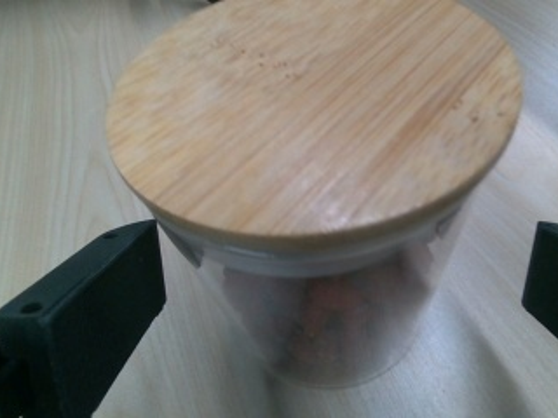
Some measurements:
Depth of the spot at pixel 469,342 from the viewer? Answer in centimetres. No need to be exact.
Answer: 12 cm from the camera.
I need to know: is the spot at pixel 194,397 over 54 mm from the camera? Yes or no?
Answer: Yes.
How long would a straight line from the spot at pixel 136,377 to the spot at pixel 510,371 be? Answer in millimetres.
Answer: 118 mm or so.
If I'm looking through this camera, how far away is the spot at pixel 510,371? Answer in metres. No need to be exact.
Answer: Maybe 0.11 m.
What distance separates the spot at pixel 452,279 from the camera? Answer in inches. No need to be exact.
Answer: Maybe 5 in.
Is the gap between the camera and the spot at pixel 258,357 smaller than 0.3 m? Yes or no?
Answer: Yes.
